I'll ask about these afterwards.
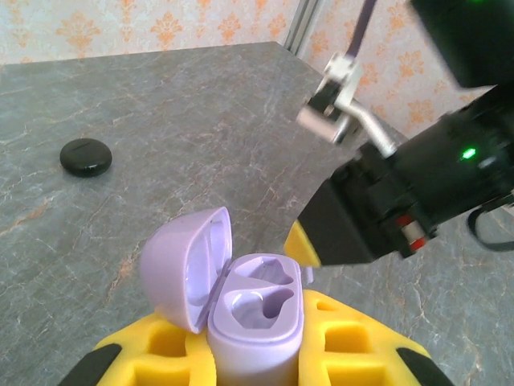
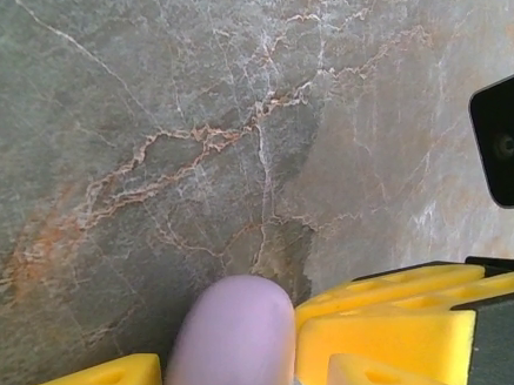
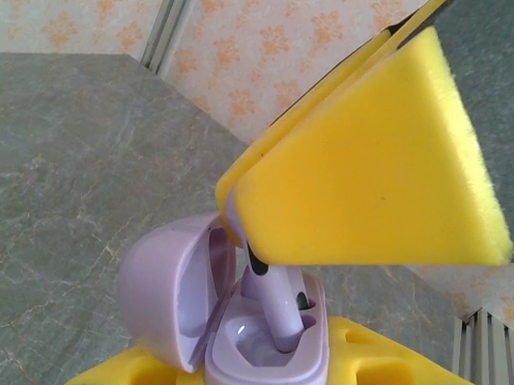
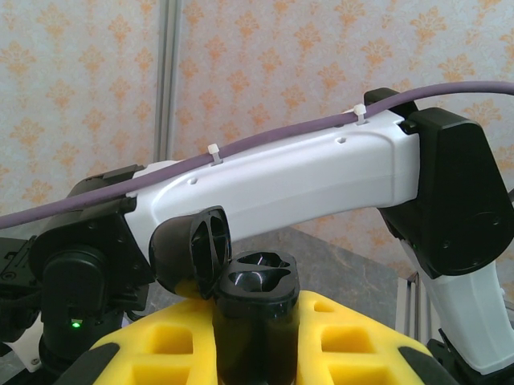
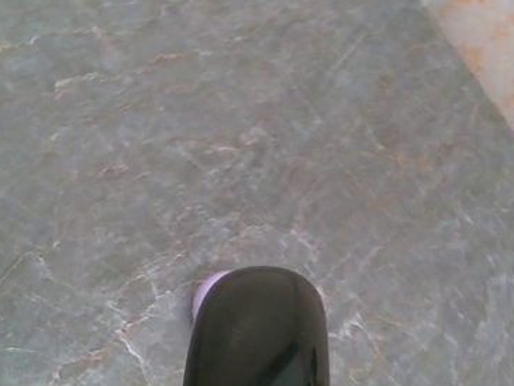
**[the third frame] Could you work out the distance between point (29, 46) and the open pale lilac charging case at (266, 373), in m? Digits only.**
0.658

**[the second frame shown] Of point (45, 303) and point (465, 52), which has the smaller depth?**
point (45, 303)

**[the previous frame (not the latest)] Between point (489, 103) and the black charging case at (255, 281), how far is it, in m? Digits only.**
0.669

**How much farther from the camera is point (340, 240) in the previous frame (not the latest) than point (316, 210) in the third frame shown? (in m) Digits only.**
0.709

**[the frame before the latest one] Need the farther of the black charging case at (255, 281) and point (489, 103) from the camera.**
point (489, 103)

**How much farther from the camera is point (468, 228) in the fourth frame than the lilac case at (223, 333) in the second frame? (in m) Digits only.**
0.113

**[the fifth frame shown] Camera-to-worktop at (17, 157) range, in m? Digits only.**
0.318

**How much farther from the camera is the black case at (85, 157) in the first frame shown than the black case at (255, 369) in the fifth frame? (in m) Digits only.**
0.257

